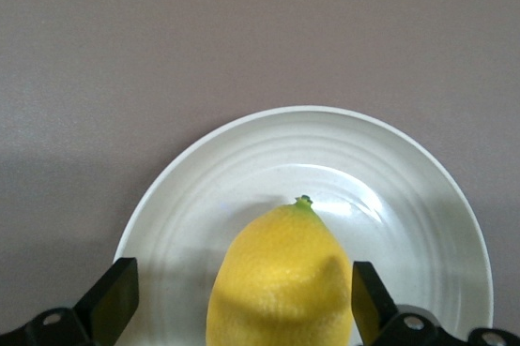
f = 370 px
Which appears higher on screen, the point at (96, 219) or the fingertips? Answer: the point at (96, 219)
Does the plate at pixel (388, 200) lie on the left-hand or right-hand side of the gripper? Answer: right
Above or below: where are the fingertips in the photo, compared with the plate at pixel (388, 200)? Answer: below
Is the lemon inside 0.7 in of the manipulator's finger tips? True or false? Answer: false
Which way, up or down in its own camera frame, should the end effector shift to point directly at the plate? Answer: up
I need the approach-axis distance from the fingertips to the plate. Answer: roughly 1.7 in
